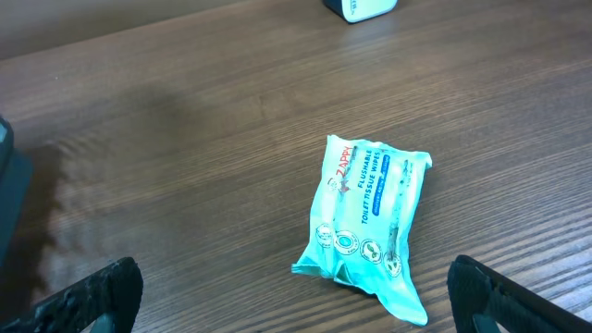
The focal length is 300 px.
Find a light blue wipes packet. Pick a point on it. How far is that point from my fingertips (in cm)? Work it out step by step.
Where the fingertips would meet: pixel (294, 273), depth ≈ 9.5 cm
Light blue wipes packet: pixel (366, 197), depth ≈ 19.0 cm
Ahead = object depth - fingertip depth = 19.0 - 9.5 = 9.5 cm
Right of the fingertips ≈ 4.5 cm
Down from the fingertips ≈ -1.5 cm
Distance = sqrt(ahead^2 + right^2 + down^2) = sqrt(9.5^2 + 4.5^2 + (-1.5)^2) = 10.6 cm
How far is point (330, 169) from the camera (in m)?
0.21
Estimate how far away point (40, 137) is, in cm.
32.9
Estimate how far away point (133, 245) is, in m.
0.23
